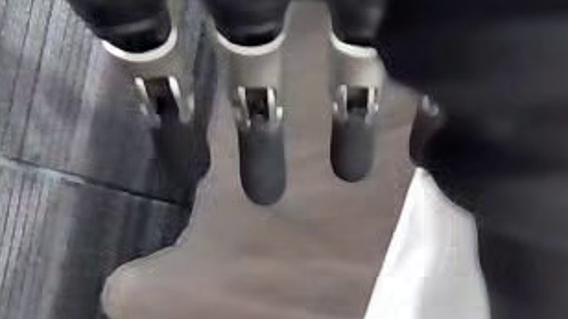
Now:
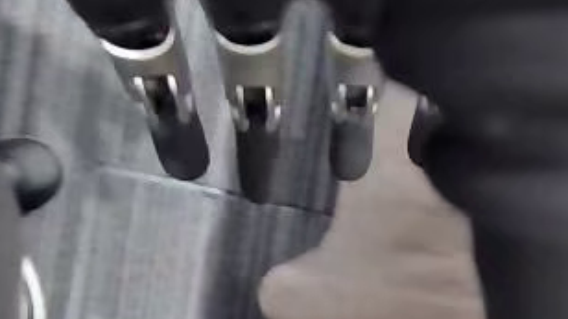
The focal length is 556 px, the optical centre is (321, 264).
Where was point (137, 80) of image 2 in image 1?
on the gripper
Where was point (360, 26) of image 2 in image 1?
on the gripper
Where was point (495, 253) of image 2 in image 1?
on the gripper
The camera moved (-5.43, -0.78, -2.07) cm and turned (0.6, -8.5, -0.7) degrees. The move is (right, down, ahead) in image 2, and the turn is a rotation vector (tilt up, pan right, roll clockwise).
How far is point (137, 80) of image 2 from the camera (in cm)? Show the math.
Match in image 1: it moves with the camera, so can't triangulate
Depth by eye ≈ 13.5 cm
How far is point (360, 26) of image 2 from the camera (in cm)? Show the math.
Match in image 1: it moves with the camera, so can't triangulate
Depth by eye ≈ 9.0 cm
